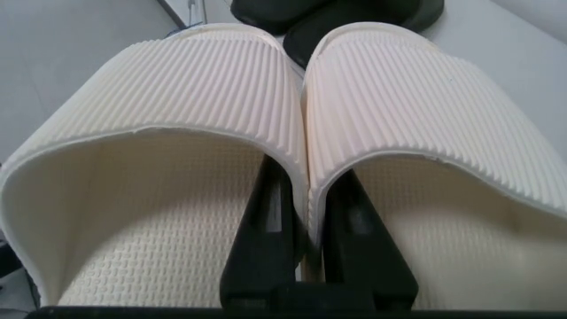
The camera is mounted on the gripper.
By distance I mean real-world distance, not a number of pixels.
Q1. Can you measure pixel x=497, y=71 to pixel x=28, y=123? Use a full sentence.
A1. The segment joining pixel x=497, y=71 and pixel x=28, y=123 has a length of 1574 mm.

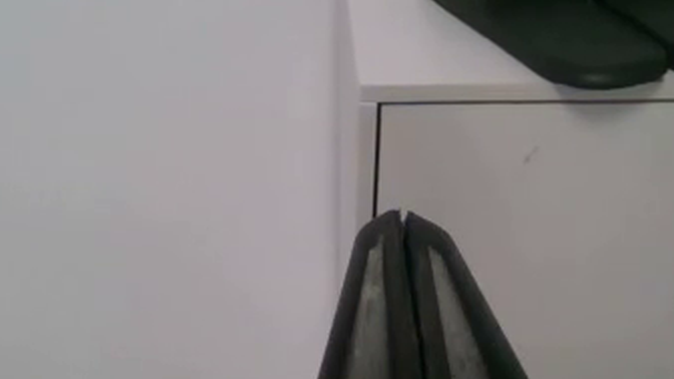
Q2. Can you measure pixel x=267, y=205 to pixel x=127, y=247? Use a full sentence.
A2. The segment joining pixel x=267, y=205 and pixel x=127, y=247 has a length of 175 mm.

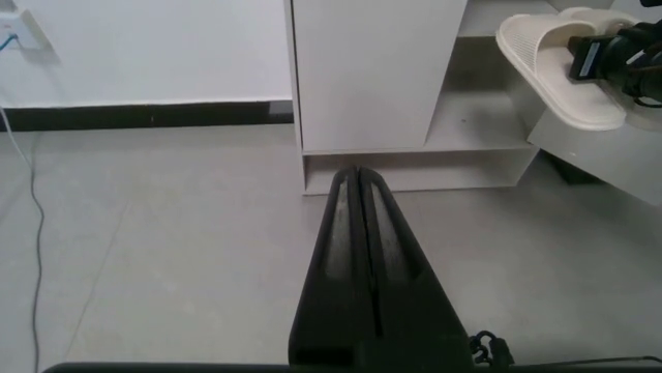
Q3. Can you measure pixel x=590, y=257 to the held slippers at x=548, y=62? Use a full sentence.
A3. The segment joining pixel x=590, y=257 and the held slippers at x=548, y=62 has a length of 536 mm.

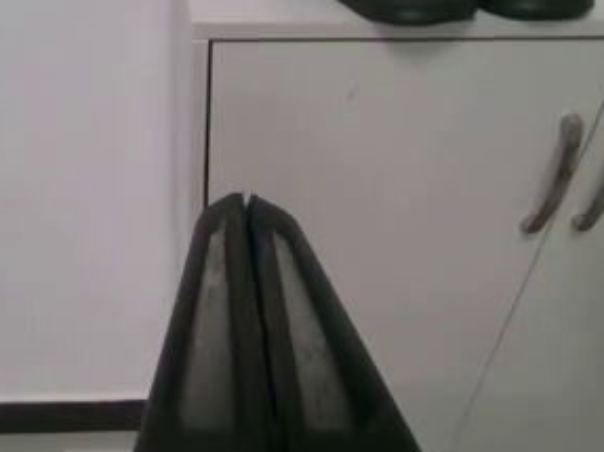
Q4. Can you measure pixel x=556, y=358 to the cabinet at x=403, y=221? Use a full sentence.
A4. The segment joining pixel x=556, y=358 and the cabinet at x=403, y=221 has a length of 242 mm.

